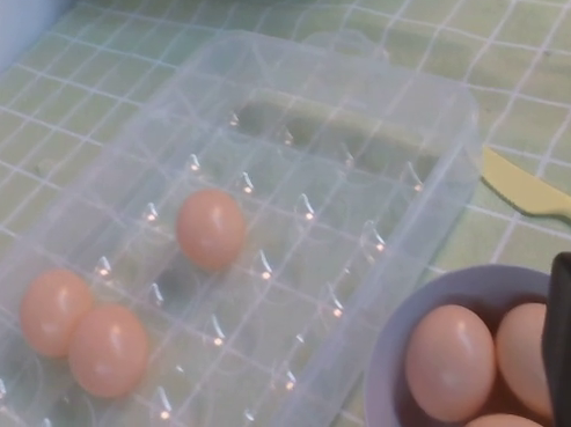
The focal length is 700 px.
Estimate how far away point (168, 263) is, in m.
0.463
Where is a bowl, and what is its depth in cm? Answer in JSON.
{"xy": [468, 279], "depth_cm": 34.5}
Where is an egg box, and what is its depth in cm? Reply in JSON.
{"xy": [352, 93], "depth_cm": 49.5}
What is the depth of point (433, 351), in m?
0.321
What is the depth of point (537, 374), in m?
0.306
